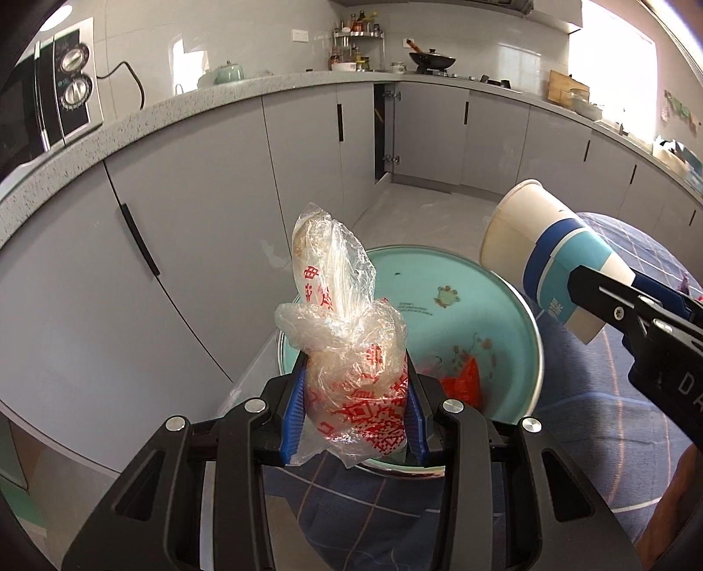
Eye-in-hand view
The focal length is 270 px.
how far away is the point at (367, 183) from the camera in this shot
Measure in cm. About 128.4 cm.
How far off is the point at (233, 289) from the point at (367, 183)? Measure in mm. About 923 mm.
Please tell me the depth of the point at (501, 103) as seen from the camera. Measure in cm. About 111.1 cm.
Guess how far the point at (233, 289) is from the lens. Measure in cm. About 62.0 cm.
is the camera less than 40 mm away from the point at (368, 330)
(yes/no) No.
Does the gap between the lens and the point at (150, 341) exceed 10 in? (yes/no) Yes.
